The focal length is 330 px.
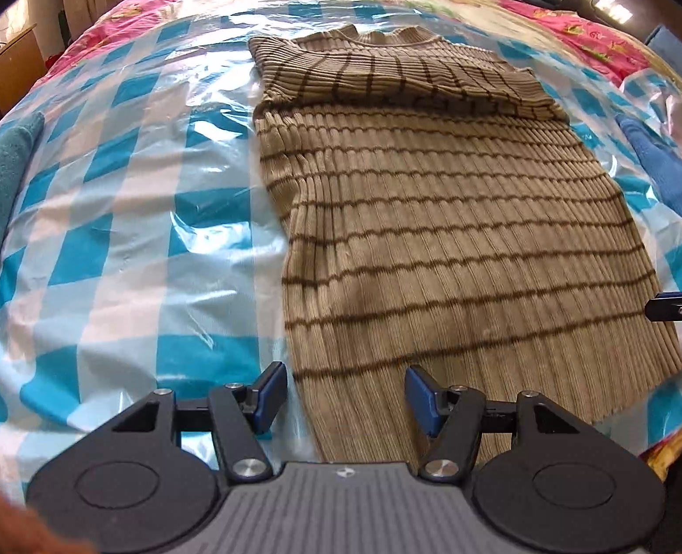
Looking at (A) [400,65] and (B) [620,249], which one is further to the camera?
(A) [400,65]

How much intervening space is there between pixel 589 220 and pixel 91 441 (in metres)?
0.331

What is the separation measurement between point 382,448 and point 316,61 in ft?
1.110

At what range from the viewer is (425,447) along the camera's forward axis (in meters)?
0.143

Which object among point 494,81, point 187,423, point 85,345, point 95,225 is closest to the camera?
point 187,423

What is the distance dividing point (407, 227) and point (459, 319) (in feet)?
0.224

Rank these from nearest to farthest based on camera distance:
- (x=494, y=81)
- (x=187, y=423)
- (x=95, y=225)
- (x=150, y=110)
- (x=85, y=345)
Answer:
(x=187, y=423) → (x=85, y=345) → (x=95, y=225) → (x=150, y=110) → (x=494, y=81)

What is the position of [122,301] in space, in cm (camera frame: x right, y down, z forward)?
(-13.1, 1.3, 16.5)

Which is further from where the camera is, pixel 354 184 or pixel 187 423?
pixel 354 184

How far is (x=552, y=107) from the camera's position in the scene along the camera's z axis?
0.977 ft

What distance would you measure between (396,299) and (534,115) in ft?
1.004

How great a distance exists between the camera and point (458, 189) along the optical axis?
228mm

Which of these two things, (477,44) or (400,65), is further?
(477,44)

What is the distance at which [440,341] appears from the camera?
167mm

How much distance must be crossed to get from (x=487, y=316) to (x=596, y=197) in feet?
0.643

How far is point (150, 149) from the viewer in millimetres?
235

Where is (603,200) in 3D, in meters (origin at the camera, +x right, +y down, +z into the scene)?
(0.253, -0.079, 0.234)

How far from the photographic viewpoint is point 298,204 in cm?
21.0

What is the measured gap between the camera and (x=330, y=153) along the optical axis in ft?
0.762

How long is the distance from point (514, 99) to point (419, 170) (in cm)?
18.3

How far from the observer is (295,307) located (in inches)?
6.91

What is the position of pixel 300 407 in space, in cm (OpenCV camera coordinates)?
(-2.0, 6.2, 14.7)

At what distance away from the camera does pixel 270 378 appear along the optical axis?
11.8 cm
